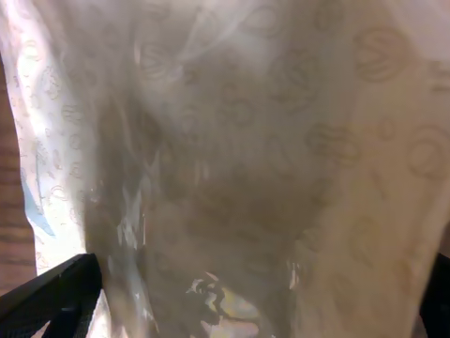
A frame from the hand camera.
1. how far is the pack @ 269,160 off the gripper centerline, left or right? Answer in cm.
Roughly 0.4 centimetres to the right for the pack @ 269,160.
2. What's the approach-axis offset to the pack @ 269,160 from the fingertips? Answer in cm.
I'd say 1.0 centimetres.
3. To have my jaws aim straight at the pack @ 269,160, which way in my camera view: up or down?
Up, in the camera frame.
